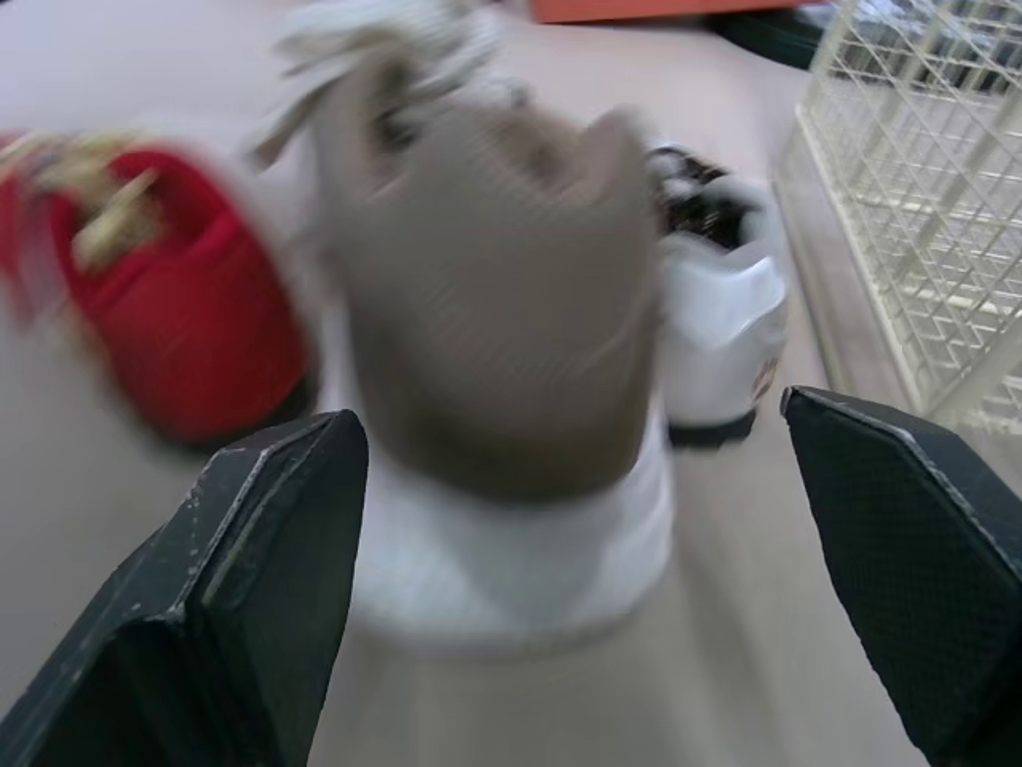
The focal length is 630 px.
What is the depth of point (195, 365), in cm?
15.1
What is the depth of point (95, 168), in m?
0.15
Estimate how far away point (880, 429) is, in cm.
7.5
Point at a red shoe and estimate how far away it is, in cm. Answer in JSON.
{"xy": [179, 296], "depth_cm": 14.5}
